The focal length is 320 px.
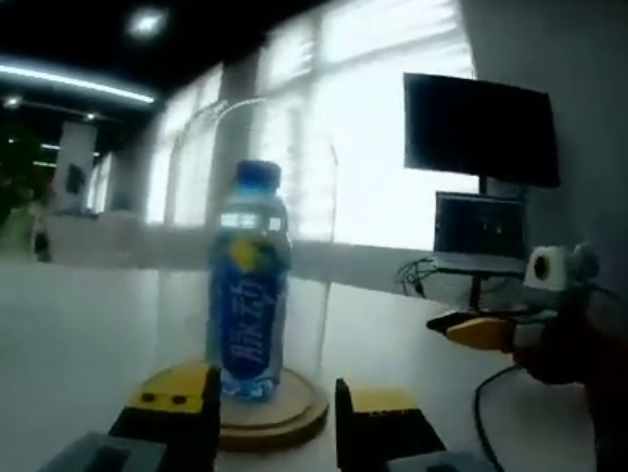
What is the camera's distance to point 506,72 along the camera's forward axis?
1.220 m

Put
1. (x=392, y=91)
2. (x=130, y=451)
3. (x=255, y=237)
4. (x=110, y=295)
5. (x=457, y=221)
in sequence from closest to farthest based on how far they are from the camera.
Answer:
1. (x=130, y=451)
2. (x=255, y=237)
3. (x=110, y=295)
4. (x=457, y=221)
5. (x=392, y=91)

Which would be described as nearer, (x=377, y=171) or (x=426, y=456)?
(x=426, y=456)

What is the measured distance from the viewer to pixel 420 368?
0.397 m

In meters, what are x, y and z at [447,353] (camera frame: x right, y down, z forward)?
(0.222, 0.191, 0.460)

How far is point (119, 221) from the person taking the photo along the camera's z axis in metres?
1.896

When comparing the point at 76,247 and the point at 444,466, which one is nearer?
the point at 444,466

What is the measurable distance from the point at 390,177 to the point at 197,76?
3.002 m

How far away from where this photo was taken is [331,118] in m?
1.957

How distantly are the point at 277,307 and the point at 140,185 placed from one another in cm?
456.3

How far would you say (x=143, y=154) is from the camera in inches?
162.39

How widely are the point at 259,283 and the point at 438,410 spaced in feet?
0.748

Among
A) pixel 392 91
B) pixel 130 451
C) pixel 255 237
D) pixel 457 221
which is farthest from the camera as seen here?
pixel 392 91

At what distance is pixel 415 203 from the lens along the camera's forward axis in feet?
5.053

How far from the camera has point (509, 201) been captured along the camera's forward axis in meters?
1.020

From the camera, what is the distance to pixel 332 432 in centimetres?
23.3

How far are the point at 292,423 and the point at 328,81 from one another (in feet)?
7.108

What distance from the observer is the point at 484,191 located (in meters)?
1.113

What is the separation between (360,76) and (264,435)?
2039 mm

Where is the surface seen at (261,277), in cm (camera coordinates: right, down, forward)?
(-4.2, 3.3, 24.5)

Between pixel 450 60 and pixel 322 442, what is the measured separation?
183.5 centimetres

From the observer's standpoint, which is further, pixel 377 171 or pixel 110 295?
pixel 377 171

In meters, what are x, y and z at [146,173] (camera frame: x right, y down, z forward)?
(-2.340, -0.888, 3.923)
